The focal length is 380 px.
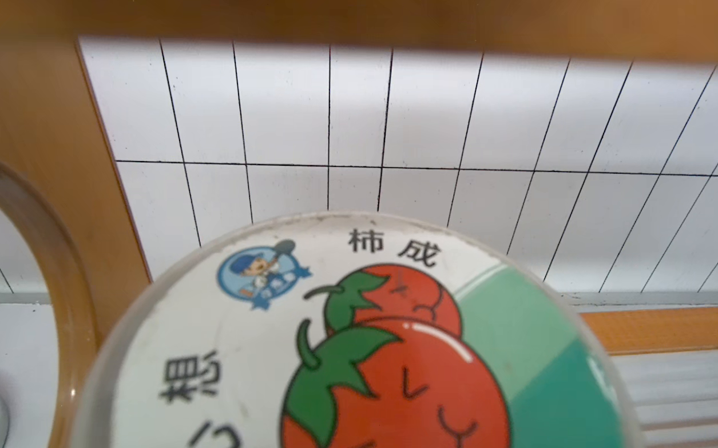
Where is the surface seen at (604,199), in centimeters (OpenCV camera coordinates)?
(25.2, -2.2, 40.7)

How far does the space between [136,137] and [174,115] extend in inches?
1.65

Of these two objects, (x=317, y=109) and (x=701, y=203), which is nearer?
(x=317, y=109)

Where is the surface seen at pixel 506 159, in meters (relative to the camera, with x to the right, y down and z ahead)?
(0.142, -0.057, 0.382)

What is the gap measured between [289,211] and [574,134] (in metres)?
0.280

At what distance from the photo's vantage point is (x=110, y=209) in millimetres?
119

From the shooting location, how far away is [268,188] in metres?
0.377

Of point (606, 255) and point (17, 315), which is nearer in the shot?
point (17, 315)

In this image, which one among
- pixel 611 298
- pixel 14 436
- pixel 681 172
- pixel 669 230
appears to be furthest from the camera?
pixel 611 298

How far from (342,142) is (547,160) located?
0.655 ft

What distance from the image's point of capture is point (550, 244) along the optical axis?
1.395 ft

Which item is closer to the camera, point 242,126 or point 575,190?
point 242,126

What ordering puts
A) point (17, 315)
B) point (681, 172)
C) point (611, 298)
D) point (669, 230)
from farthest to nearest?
point (611, 298) → point (669, 230) → point (681, 172) → point (17, 315)

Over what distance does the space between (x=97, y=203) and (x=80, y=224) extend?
11 millimetres

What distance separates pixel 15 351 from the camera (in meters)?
0.329

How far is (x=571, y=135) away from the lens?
374 millimetres

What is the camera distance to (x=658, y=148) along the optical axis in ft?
1.268

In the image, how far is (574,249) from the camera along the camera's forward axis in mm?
431

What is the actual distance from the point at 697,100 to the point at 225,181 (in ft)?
1.440

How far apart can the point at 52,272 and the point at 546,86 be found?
37.1cm

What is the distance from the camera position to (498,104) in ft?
1.166

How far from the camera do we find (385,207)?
39.6 centimetres

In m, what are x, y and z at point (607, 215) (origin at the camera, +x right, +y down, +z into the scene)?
(0.261, -0.007, 0.416)
